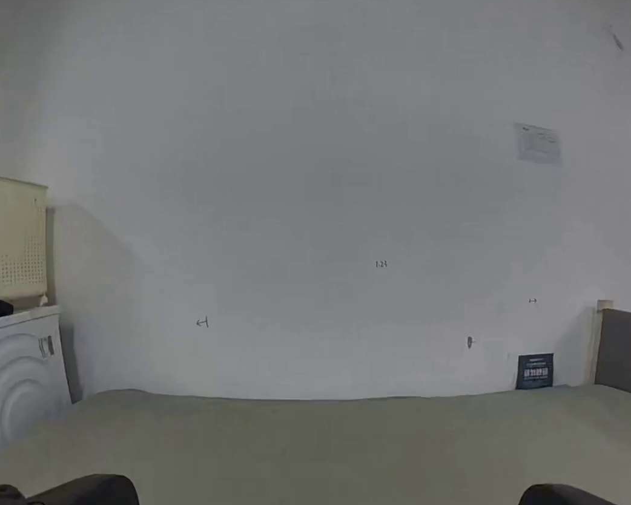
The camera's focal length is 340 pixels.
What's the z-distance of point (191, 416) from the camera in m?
Roughly 0.96 m.

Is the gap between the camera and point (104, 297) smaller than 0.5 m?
No.

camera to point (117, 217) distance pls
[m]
Looks like 1.24 m.

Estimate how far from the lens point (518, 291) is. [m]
About 1.17 m from the camera.

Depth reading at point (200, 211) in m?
I'd estimate 1.22 m.

